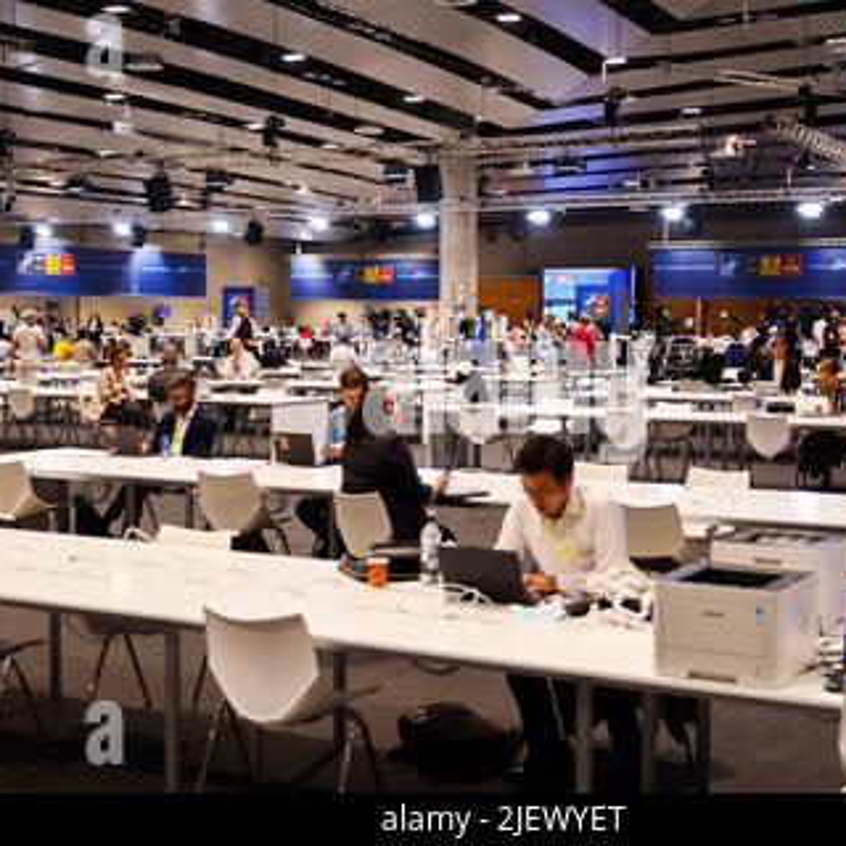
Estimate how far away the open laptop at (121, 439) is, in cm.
817.2
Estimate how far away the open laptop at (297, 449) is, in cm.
760.9
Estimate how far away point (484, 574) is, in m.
4.055
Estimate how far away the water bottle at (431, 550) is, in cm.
441.4
